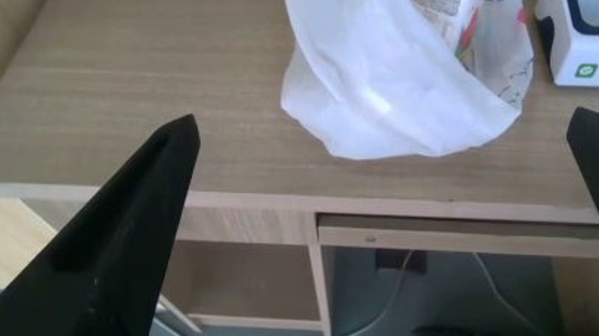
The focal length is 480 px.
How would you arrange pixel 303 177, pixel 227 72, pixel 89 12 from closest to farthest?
pixel 303 177, pixel 227 72, pixel 89 12

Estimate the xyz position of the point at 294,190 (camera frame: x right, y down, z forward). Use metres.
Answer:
(-0.003, 0.020, 0.413)

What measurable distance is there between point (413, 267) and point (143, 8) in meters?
0.810

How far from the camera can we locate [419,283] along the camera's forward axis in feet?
3.545

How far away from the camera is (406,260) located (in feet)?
3.637

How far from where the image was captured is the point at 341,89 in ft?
1.283

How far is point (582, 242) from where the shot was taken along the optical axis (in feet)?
1.577

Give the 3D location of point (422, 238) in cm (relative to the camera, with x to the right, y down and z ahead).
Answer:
(13.0, 7.4, 50.5)

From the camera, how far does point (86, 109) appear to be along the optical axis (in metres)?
0.475

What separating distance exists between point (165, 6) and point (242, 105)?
0.174 meters

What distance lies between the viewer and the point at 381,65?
1.234 ft

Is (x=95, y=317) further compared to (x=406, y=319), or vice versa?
(x=406, y=319)

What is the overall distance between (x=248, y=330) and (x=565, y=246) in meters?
0.735

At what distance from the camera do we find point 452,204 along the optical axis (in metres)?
0.400

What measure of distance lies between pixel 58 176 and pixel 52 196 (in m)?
0.022

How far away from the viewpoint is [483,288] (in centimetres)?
106.4

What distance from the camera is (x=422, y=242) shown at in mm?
519

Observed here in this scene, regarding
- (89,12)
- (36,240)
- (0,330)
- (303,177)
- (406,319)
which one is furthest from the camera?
(406,319)

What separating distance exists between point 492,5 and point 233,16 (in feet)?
0.889

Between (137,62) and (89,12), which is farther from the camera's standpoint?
(89,12)

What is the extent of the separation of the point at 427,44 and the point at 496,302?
845 mm

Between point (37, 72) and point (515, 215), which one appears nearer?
point (515, 215)

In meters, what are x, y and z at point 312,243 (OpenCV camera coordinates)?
(0.016, 0.085, 0.545)
